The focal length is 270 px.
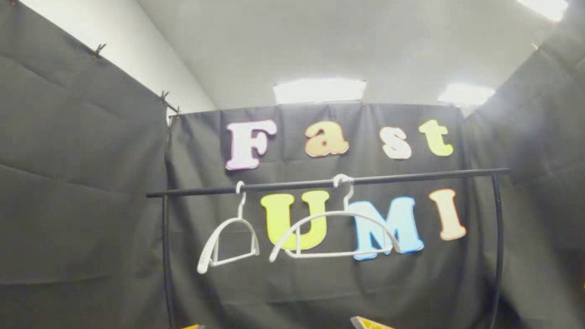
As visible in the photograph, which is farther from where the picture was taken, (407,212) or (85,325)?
(407,212)

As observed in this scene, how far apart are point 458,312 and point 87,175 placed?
1.71 meters

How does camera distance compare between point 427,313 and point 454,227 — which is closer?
point 427,313

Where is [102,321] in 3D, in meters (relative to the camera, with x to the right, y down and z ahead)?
(-0.740, 0.690, 0.682)

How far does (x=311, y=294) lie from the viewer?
1.00m

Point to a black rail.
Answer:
[327,182]

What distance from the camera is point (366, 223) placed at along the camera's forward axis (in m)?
1.19

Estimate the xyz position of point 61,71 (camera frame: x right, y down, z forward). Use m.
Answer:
(-0.941, -0.485, 0.746)

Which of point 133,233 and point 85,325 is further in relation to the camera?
point 133,233

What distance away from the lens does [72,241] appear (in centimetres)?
69.9

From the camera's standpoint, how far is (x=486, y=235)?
1.03 metres

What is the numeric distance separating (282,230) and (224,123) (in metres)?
0.76

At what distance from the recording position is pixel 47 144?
0.67 meters

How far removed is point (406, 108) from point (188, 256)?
5.030 feet

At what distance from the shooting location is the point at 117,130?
42.43 inches

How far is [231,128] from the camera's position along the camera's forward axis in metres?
1.46

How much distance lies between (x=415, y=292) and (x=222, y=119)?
1.41 metres

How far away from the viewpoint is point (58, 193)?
27.05 inches
